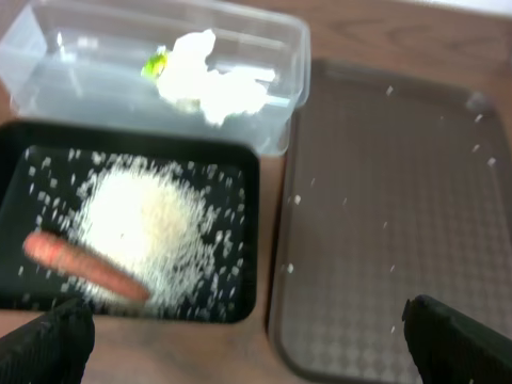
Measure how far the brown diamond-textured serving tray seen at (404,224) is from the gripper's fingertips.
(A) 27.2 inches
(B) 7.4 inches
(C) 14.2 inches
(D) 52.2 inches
C
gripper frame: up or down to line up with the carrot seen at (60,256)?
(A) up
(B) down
B
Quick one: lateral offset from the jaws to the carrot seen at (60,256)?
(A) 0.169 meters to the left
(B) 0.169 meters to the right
A
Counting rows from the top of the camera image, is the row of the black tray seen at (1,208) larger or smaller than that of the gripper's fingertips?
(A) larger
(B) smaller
B
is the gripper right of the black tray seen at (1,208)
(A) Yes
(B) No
A
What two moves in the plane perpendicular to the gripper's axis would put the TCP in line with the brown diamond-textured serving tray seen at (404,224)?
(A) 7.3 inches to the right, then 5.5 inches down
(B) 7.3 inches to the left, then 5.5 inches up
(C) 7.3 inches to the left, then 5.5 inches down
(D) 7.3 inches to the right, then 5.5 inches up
A
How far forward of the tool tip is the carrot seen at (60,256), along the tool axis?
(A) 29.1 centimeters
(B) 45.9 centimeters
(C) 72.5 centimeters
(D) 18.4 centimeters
D
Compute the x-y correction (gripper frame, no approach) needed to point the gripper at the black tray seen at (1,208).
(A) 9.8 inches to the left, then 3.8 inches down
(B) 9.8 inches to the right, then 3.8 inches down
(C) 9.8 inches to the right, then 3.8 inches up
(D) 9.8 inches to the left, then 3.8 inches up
A
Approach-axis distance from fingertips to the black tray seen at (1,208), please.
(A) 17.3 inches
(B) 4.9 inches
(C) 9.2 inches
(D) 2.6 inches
C
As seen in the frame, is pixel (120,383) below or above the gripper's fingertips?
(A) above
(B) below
B
